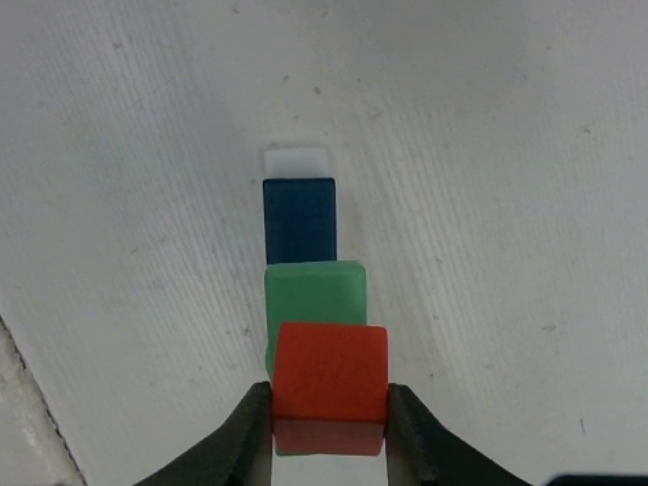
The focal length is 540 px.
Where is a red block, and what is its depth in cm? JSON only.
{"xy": [330, 384], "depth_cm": 14.1}
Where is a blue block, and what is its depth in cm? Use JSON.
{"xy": [299, 205], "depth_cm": 22.0}
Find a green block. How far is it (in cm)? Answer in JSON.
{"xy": [303, 291], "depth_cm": 15.3}
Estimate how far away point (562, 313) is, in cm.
28.3
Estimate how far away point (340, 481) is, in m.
0.299
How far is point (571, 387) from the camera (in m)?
0.294
